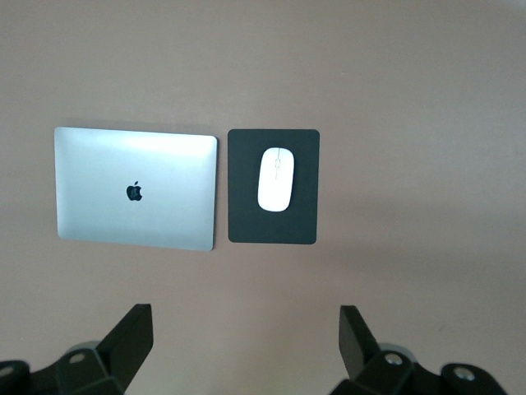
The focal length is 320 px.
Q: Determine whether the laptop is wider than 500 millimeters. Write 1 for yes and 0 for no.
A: 0
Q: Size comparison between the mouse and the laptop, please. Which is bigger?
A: the laptop
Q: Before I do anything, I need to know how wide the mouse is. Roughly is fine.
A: 58 millimeters
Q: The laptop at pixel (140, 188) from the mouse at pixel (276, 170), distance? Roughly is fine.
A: 252 millimeters
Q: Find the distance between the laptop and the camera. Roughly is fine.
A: 582 millimeters
